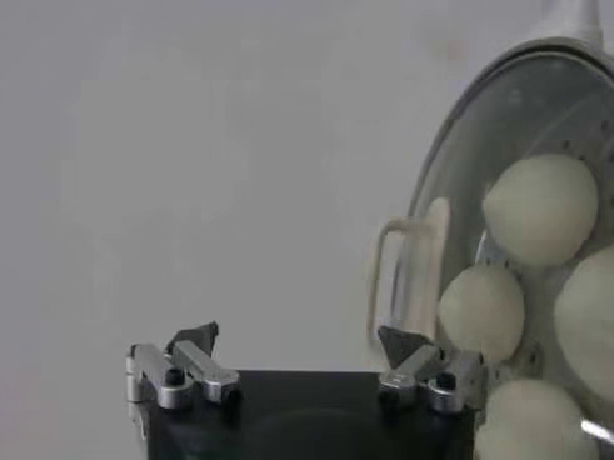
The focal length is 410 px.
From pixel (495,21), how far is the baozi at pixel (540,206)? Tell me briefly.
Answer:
Looks like 422mm.
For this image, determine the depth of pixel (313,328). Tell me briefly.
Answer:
I'd estimate 586mm.
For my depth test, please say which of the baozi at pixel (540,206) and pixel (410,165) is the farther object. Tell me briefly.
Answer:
Pixel (410,165) is farther.
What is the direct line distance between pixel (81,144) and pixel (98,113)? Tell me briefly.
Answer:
Around 49mm.
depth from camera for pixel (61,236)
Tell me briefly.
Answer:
About 550mm.
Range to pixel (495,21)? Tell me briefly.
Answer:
Around 588mm.
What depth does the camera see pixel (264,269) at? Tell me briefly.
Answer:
Somewhere near 584mm.
